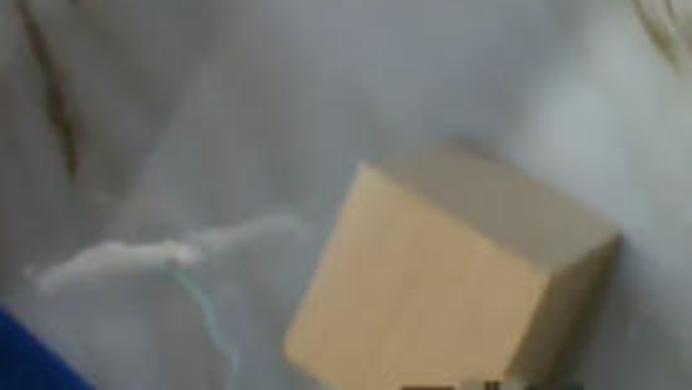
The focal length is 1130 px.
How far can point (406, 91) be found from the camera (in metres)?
0.351

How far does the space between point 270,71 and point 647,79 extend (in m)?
0.129

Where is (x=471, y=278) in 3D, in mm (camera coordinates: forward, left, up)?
(281, -31, -21)

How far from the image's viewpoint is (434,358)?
0.291 m

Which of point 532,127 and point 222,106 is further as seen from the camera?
point 222,106

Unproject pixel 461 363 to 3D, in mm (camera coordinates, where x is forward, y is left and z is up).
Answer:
(287, -29, -42)

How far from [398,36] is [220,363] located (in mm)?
133

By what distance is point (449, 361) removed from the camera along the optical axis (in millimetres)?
289

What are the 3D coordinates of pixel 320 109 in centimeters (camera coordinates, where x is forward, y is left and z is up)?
(36.8, 0.8, 2.7)

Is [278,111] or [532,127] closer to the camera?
[532,127]

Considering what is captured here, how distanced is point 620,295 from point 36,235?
0.226 meters

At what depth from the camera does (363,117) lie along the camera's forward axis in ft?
1.183

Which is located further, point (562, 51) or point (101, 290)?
point (101, 290)

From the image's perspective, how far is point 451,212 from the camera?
11.21 inches

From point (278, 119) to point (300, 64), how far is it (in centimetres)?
2.1

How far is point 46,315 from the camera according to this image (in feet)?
1.465

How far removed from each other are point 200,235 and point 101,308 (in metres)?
0.054

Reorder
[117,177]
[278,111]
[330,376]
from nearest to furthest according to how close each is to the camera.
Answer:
1. [330,376]
2. [278,111]
3. [117,177]

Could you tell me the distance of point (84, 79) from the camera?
420 millimetres

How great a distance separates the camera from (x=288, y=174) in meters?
0.380

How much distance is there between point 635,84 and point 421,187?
7.0 cm

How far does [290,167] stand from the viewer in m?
0.378

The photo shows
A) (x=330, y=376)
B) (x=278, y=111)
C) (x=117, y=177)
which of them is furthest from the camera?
(x=117, y=177)
